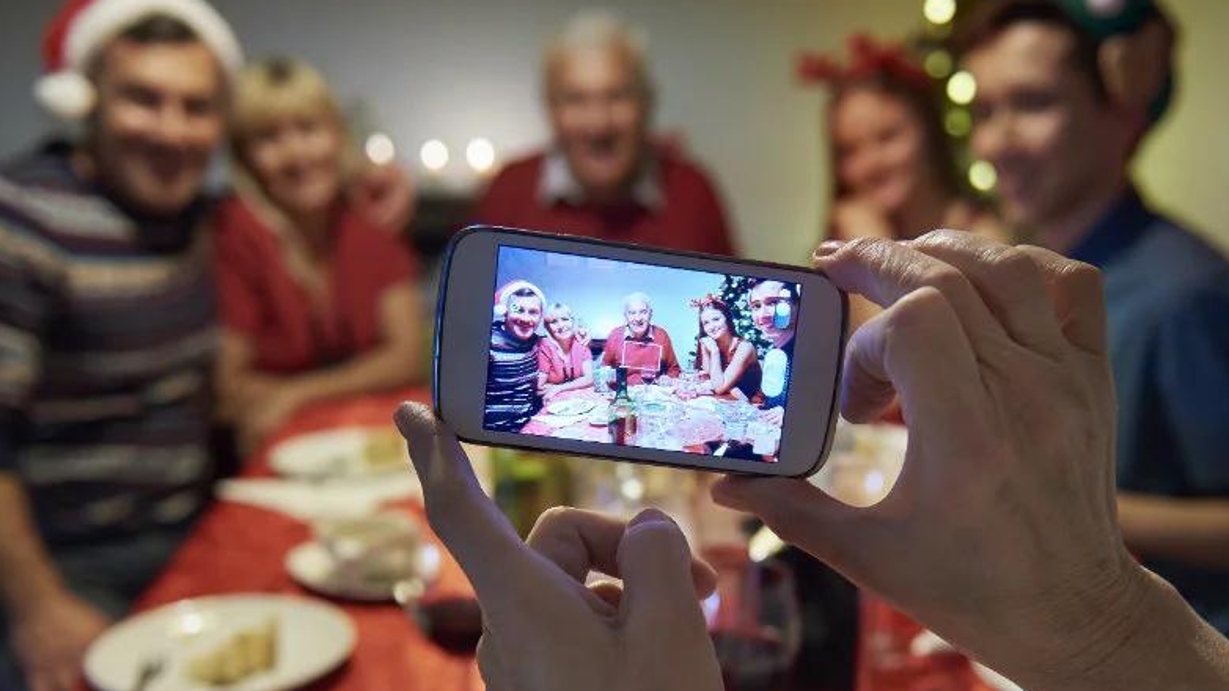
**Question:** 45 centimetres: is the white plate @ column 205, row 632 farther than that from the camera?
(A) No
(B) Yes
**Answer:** B

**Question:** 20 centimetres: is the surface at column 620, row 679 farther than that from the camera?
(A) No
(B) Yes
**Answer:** B

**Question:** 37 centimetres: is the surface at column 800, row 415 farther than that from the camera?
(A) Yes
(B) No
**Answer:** A

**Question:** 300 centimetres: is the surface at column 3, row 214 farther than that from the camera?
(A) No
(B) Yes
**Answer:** A

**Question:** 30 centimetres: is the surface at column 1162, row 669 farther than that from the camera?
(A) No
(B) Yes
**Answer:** B

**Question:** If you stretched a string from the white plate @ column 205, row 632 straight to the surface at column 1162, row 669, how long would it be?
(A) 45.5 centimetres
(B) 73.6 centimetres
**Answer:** B

